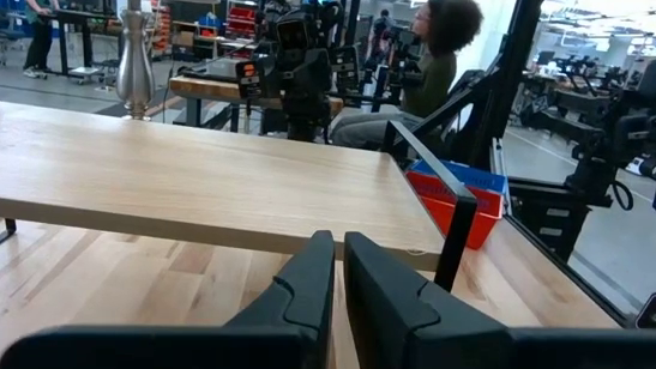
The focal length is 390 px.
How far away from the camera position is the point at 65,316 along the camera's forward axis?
32.3 centimetres

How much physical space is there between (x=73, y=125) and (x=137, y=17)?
1.111 feet

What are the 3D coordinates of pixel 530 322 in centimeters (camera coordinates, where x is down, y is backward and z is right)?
(14.7, -42.0, 21.4)

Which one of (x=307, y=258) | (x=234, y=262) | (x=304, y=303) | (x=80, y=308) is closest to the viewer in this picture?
(x=304, y=303)

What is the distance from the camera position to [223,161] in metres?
0.30

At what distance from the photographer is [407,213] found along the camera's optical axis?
260 millimetres

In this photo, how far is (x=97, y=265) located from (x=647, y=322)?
57.6cm

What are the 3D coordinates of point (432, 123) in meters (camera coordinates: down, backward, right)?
(-0.123, -0.799, 0.211)

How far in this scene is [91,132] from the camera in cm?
32.2

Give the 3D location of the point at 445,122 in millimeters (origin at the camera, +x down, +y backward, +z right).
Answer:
(-133, -846, 252)

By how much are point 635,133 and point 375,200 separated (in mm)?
699

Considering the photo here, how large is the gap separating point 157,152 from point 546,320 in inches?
16.86

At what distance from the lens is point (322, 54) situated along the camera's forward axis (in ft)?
1.88

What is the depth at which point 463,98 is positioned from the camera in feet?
2.54

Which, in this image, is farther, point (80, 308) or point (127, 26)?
point (127, 26)

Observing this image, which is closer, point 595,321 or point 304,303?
point 304,303

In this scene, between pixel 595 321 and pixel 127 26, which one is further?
pixel 127 26

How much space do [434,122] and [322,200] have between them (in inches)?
23.50

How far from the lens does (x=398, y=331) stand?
6.3cm

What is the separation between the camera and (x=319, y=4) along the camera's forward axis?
1.981ft

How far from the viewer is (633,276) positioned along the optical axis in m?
2.78

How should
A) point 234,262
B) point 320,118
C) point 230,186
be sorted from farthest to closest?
1. point 320,118
2. point 234,262
3. point 230,186

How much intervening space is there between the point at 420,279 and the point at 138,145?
29.5 cm
